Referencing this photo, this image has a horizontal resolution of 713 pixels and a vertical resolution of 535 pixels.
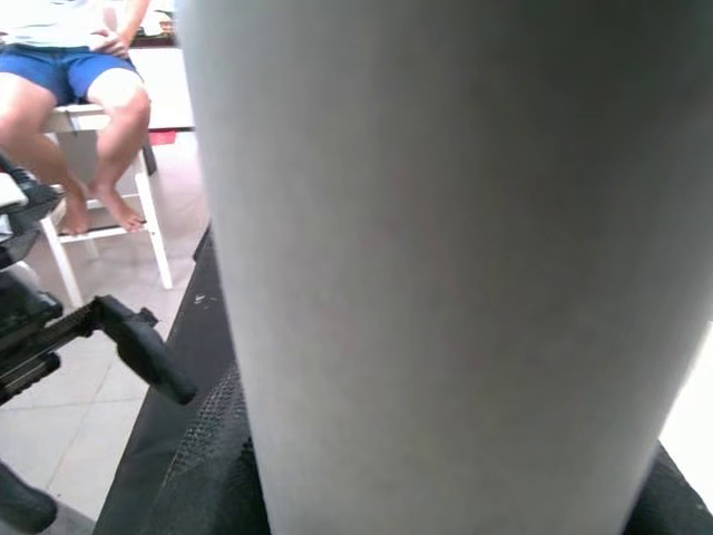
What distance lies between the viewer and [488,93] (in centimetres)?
4.2

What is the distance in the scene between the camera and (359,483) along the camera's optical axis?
0.198 ft

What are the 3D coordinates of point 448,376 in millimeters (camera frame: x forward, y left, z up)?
(52, -10, -13)

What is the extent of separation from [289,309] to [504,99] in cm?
3.2

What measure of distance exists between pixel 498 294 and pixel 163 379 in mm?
214

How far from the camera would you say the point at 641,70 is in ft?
0.134

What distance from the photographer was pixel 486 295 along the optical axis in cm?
4.9

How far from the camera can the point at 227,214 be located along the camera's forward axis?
0.054m

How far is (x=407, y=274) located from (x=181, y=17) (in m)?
0.037

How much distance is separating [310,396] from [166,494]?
0.086 ft

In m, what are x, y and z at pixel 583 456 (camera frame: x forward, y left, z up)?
(0.058, -0.029, -0.025)

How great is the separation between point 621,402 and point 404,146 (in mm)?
41

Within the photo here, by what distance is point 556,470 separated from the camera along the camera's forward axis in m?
0.058

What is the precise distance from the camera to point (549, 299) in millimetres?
49

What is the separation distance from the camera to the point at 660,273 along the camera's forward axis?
4.9 cm

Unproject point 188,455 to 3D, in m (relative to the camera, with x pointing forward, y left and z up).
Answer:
(0.066, 0.025, -0.029)

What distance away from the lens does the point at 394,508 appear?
62 mm
